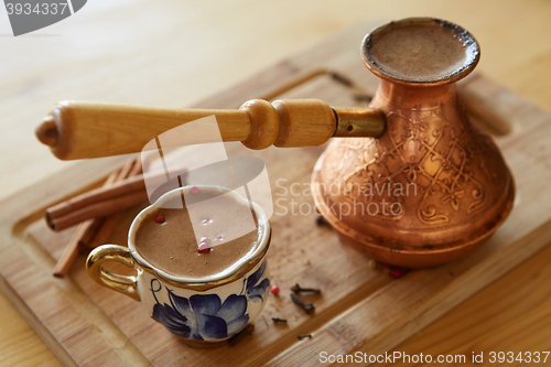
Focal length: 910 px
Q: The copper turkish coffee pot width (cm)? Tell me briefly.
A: Best guess: 9.8 cm.
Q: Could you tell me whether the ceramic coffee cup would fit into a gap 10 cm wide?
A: yes
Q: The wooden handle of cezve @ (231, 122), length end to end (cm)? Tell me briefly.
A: Roughly 13.6 cm.
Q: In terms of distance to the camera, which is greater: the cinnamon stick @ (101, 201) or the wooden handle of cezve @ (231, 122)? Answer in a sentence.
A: The cinnamon stick sits farther back.
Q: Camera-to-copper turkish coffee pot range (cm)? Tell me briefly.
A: Approximately 44.0 cm.
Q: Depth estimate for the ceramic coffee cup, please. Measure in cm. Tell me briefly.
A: Estimated at 39.4 cm.
